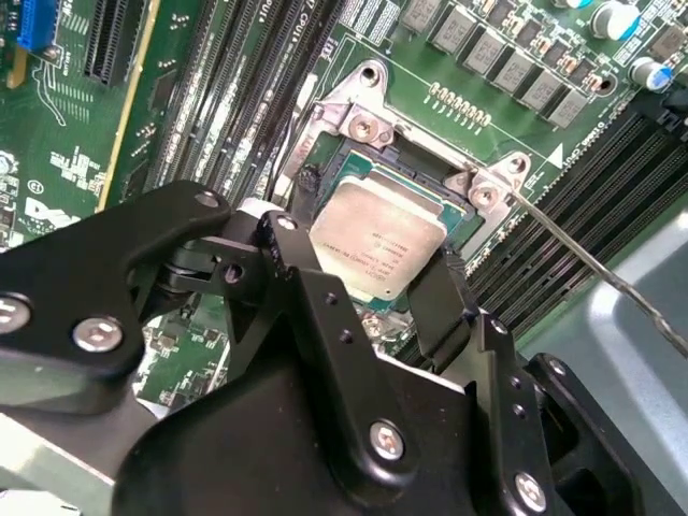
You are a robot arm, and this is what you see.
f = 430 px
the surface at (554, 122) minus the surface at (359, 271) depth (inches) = -1.1
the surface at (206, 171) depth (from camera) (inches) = 5.5
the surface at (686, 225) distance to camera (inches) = 5.9
